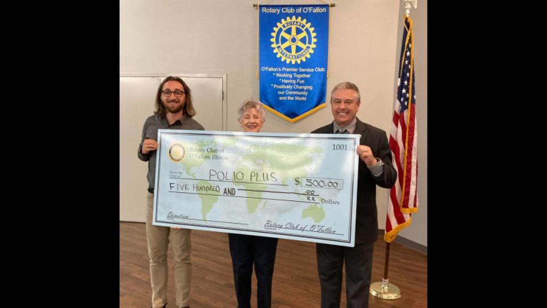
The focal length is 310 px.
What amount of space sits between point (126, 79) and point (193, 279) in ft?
9.77

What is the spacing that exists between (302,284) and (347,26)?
10.1 ft

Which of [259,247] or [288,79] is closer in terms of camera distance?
[259,247]

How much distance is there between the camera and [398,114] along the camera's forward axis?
266cm

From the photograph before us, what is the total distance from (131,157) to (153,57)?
1431 mm

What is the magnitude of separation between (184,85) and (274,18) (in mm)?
2393

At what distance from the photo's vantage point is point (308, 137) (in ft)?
5.81

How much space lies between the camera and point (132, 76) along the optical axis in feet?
14.3

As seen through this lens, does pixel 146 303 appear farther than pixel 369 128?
Yes

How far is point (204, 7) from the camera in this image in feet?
13.6

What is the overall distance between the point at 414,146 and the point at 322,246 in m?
1.32

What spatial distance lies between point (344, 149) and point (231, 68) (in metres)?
2.92

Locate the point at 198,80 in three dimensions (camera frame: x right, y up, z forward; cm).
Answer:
(-103, 100, 425)

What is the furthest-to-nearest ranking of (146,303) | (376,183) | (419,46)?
(419,46), (146,303), (376,183)

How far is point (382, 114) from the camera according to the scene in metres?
4.02

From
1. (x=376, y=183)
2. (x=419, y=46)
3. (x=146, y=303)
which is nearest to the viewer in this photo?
(x=376, y=183)

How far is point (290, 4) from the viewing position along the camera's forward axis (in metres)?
4.01

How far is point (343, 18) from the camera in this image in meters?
3.96

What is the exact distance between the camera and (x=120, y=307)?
2.38 meters

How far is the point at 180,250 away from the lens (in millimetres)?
2154

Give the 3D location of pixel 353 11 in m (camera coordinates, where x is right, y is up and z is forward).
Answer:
(1.01, 1.79, 3.94)

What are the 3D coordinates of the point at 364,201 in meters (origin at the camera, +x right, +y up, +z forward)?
(0.51, -0.26, 1.75)
